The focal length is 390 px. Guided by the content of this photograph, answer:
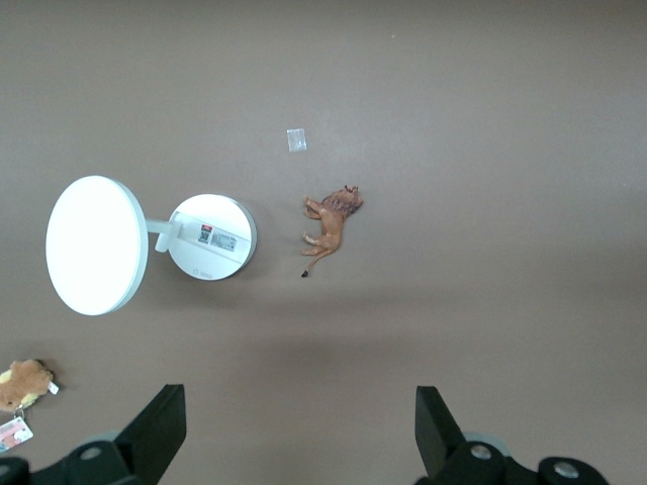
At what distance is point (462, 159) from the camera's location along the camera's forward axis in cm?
54.8

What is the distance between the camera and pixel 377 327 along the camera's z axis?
0.57 meters

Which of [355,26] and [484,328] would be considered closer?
[355,26]

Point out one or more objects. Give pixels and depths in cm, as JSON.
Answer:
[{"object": "lion statue", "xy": [331, 224], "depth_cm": 53.9}, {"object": "fuzzy brown plush", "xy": [23, 382], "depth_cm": 56.0}]

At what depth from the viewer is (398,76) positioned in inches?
21.22

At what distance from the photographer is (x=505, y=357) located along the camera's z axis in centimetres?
57.3

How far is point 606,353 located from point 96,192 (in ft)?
2.23

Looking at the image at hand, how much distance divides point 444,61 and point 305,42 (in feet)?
0.63

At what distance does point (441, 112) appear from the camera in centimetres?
54.3

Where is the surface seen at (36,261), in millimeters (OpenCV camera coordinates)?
(-429, 21, 574)

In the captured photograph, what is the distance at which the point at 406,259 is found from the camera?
1.847 feet

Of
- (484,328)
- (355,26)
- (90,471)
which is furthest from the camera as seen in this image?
(484,328)

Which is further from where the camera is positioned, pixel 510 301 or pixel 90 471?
pixel 510 301

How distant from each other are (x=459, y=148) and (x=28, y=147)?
24.20 inches

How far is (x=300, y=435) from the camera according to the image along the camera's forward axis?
59.2cm

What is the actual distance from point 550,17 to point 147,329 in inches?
28.37

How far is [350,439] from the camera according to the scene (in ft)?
1.94

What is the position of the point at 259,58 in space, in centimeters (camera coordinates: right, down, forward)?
(-9.3, -26.2, 54.0)
